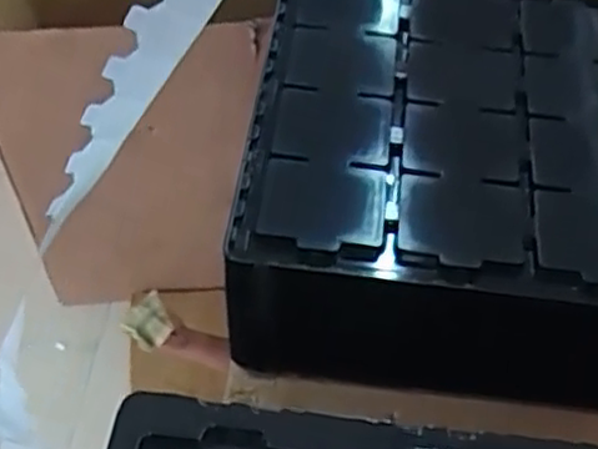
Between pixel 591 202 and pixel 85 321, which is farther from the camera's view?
pixel 85 321

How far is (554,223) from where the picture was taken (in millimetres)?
645

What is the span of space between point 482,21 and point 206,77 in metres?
0.55

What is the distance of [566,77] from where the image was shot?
29.33 inches

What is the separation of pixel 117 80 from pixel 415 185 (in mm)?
378

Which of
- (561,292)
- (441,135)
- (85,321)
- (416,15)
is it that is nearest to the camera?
(561,292)

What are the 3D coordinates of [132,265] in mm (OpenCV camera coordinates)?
(-306, 76, 1563)

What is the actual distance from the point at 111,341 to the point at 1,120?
542 mm

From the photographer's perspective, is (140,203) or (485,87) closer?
(485,87)

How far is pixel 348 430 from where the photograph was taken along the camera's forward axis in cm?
44.1

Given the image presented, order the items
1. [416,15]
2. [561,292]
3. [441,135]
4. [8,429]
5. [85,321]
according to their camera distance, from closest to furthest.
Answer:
1. [8,429]
2. [561,292]
3. [441,135]
4. [416,15]
5. [85,321]

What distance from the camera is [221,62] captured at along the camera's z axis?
122.7 centimetres

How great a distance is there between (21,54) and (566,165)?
777 millimetres

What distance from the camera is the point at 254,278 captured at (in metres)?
0.62

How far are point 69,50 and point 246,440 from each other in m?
0.82

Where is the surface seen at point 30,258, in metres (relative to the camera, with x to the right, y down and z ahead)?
(-0.572, 0.074, 1.816)

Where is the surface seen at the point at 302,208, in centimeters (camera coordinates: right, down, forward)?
(0.3, -1.1, 63.5)

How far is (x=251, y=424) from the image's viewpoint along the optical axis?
44.4 cm

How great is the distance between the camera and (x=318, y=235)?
0.62 meters

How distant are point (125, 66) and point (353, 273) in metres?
0.32

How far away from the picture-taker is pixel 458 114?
710 mm

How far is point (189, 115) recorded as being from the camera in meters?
1.30
